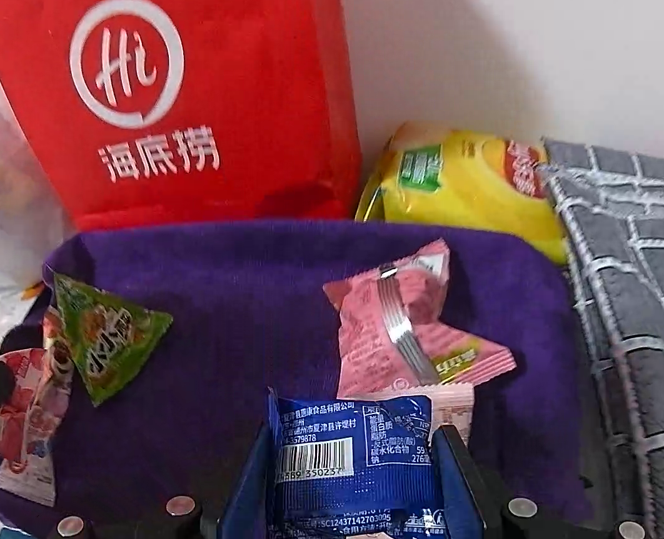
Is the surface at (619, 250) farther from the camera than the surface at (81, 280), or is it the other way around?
surface at (81, 280)
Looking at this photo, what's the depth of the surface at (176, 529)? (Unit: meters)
0.059
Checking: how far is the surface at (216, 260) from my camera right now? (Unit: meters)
0.248
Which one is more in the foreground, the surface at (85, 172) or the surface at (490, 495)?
surface at (490, 495)
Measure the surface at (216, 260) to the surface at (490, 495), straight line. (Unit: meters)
0.218
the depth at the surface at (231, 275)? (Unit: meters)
0.245
